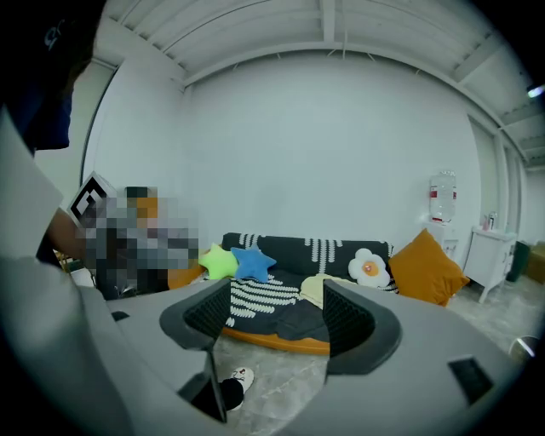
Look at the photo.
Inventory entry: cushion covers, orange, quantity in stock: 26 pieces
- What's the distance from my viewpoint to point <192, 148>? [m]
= 1.26
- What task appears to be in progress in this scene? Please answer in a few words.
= Unclear; no object is being gripped
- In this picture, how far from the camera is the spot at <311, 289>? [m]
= 0.75
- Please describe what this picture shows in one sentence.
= A wide-angle view past two dark gripper jaws shows a white-walled room with a low sofa covered in dark, white-patterned fabric and decorated with cushions, a white cabinet and a water dispenser to the right, and a partly pixelated area to the left.
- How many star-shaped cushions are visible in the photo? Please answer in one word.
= Two
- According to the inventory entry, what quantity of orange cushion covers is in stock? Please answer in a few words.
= 26 pieces
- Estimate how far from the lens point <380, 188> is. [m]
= 0.88
